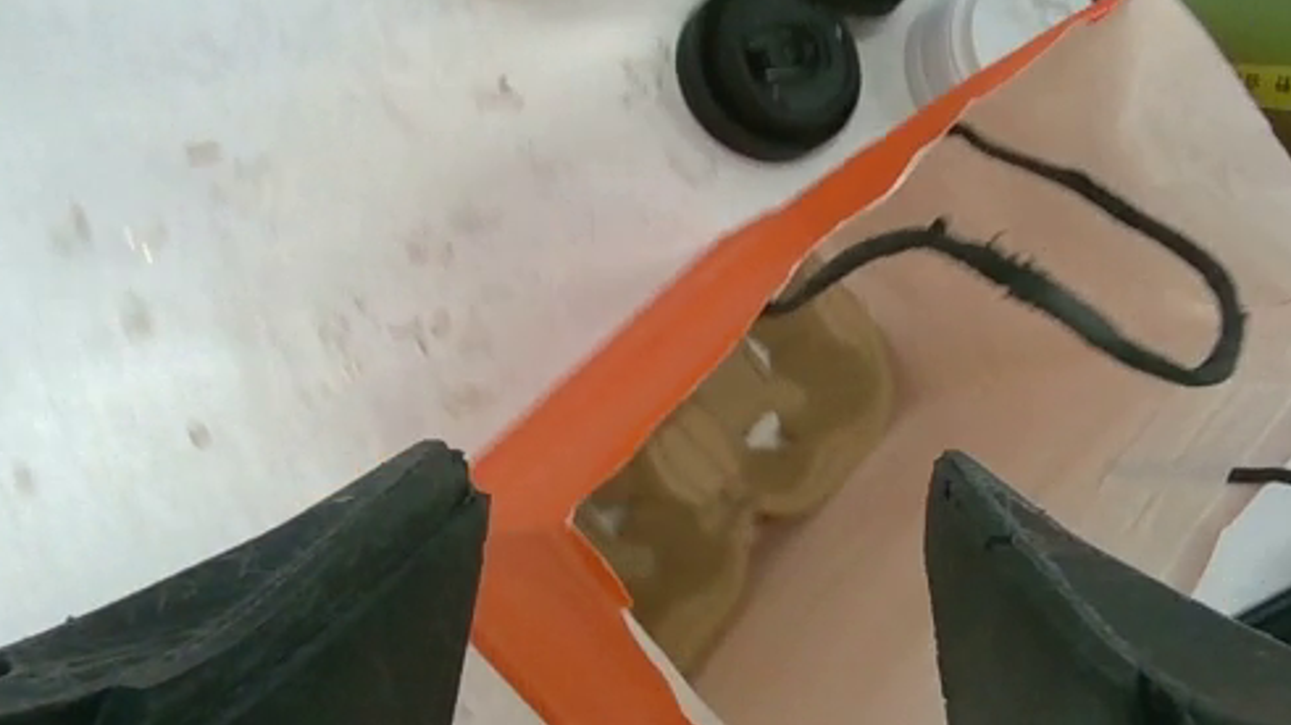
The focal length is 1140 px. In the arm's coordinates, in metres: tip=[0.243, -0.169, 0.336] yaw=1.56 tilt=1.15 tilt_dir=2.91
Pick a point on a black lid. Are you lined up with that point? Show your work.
Black lid: pixel (766, 48)
Going straight down, the gripper lands at: (356, 540)
Error right in the picture ≈ 0.160 m
Error up in the picture ≈ 0.225 m
Picture right, in the arm's axes = (cos(yaw), sin(yaw)) = (cos(1.56), sin(1.56)) = (0.011, 1.000)
Picture up, in the arm's axes = (-sin(yaw), cos(yaw)) = (-1.000, 0.011)
Move = error right · picture right + error up · picture up = 0.160 · (0.011, 1.000) + 0.225 · (-1.000, 0.011) = (-0.223, 0.162) m
New position = tip + move = (0.243, -0.169) + (-0.223, 0.162) = (0.020, -0.007) m
Length of the move = √((-0.223)² + 0.162²) = 0.276 m
Lined up (within 0.02 m)? 0.276 ≥ 0.02, so no
